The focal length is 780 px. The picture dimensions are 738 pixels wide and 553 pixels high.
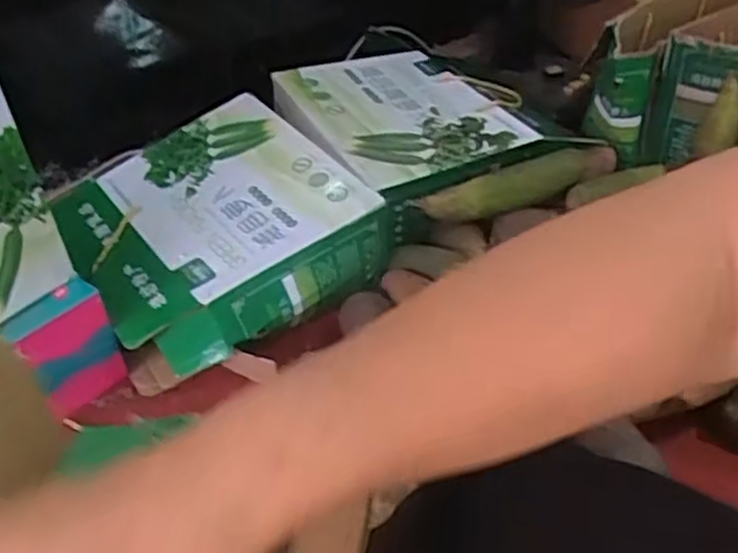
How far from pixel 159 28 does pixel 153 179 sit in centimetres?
43.3

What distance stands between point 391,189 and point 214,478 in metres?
0.811

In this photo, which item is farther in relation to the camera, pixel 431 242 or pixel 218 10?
pixel 218 10

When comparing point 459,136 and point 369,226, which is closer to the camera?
point 369,226

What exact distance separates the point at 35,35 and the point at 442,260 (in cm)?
92.4

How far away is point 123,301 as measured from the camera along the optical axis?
93.6cm

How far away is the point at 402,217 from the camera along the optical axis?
3.399ft

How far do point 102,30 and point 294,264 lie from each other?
0.768 meters

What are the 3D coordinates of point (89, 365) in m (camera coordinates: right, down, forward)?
(-0.320, 0.102, 0.891)

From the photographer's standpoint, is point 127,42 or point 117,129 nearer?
point 127,42

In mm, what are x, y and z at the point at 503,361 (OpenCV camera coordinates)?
(43, 27, 249)

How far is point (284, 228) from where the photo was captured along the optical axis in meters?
0.970

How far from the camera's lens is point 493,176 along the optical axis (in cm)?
103.0

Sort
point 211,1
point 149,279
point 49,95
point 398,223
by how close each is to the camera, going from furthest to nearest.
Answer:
point 49,95 → point 211,1 → point 398,223 → point 149,279

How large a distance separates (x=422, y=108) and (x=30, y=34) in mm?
768

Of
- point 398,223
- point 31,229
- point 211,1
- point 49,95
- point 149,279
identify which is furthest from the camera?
point 49,95

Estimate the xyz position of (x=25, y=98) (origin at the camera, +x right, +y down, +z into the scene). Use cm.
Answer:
(-66.3, -34.3, 149.9)

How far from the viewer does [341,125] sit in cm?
113.2

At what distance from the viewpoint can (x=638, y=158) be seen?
1.121 metres

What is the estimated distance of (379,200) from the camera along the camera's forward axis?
0.978m

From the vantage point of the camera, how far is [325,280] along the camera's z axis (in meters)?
0.960

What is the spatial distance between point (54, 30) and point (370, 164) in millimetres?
754

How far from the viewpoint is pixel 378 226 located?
0.982m
